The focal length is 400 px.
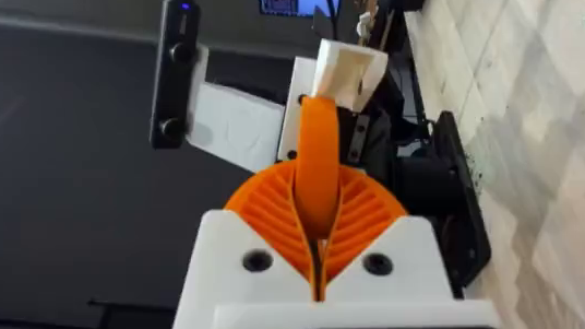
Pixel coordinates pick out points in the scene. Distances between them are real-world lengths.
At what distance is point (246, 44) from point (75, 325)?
2.441 meters

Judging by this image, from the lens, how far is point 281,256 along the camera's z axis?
0.493 ft

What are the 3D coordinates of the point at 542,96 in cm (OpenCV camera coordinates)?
(19.6, -5.3, 30.3)

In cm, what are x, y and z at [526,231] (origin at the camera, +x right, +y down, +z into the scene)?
(18.3, 5.2, 30.8)

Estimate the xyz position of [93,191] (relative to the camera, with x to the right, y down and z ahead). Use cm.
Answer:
(-125.5, 17.1, 256.2)

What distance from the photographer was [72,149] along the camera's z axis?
2.766 metres

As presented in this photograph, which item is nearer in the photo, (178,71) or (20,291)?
(178,71)

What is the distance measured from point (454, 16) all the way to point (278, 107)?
0.332 metres

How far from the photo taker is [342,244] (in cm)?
15.5

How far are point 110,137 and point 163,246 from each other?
1.005 meters

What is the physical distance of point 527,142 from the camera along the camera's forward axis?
31.8 cm

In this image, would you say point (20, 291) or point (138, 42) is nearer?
point (20, 291)

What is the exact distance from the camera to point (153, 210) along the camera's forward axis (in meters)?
2.489

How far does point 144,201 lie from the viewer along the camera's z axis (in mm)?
2528

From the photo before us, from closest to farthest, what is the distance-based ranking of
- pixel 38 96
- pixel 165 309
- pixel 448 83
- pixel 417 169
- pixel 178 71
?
pixel 178 71 < pixel 417 169 < pixel 448 83 < pixel 165 309 < pixel 38 96

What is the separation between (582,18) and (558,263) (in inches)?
6.73

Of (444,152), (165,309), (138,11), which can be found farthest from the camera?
(138,11)

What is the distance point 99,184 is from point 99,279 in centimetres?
66.4

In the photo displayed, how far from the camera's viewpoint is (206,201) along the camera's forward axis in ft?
8.384

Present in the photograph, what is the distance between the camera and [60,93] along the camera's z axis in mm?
3101

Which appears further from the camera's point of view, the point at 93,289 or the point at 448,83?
the point at 93,289

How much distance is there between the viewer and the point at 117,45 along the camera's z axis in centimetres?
350.7

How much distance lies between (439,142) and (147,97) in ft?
9.828
